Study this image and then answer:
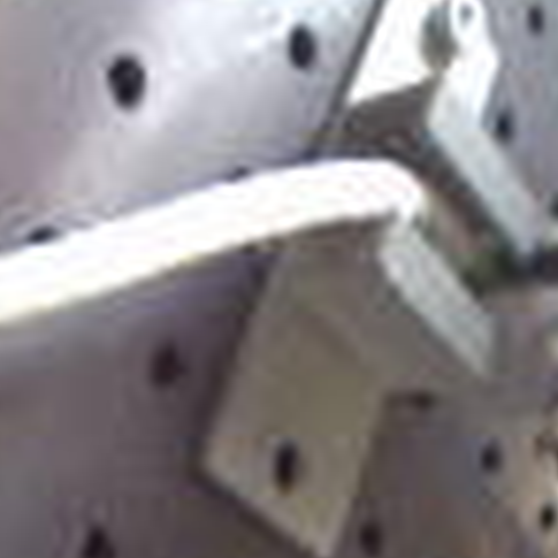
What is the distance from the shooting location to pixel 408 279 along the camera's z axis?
0.116 meters

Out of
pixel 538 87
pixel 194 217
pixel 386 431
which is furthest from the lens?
pixel 538 87

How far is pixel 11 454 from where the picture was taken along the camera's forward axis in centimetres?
11.1

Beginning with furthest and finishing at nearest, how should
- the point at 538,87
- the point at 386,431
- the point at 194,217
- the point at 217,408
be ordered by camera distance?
the point at 538,87, the point at 386,431, the point at 217,408, the point at 194,217

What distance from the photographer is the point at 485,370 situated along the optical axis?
126 millimetres

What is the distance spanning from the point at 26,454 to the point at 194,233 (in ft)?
0.115

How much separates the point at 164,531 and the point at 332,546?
0.102ft

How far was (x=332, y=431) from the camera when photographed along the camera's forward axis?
139 mm

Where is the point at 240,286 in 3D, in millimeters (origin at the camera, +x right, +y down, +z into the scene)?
(-6, 1, 133)

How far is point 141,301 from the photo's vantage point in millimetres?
123

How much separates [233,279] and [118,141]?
0.026m

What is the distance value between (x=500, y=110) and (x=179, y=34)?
0.078 meters

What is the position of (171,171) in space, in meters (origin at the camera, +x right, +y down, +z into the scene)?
(-0.017, -0.013, 0.126)

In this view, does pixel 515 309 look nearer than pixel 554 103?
Yes

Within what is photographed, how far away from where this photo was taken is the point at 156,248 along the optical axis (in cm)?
10.7

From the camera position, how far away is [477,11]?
0.505ft

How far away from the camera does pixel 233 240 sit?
112mm

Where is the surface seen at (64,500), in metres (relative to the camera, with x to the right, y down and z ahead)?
(-0.032, 0.025, 0.115)

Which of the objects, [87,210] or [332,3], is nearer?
[87,210]

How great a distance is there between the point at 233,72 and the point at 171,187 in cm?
1.9

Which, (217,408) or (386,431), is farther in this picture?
(386,431)

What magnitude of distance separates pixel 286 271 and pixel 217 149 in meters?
0.019

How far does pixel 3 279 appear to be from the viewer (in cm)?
9.9
